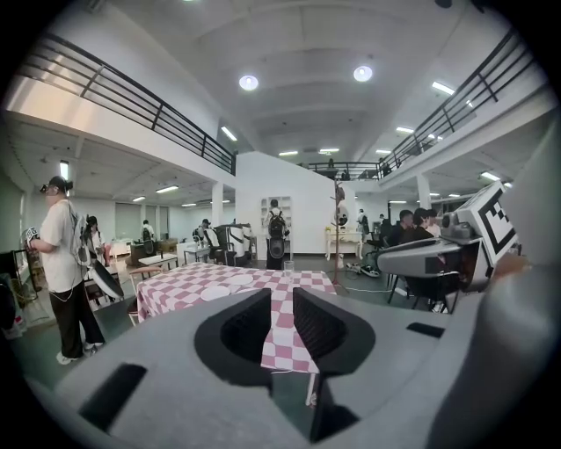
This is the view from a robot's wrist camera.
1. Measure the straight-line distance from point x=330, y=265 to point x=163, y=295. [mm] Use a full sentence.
From point x=330, y=265 to point x=163, y=295 it is 3272 millimetres.
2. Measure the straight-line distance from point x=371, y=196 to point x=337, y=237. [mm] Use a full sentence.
From point x=371, y=196 to point x=337, y=237 it is 5057 millimetres.
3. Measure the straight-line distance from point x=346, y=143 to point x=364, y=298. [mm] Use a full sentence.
From point x=346, y=143 to point x=364, y=298 it is 8218 millimetres.
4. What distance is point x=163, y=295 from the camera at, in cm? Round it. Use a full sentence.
Along the camera's viewing axis, point x=163, y=295 is 52 centimetres out.
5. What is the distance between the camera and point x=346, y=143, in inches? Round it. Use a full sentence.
From where the picture was taken, point x=346, y=143 is about 263 inches away.
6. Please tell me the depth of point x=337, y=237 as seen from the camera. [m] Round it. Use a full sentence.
Point x=337, y=237 sits 1.88 metres from the camera.
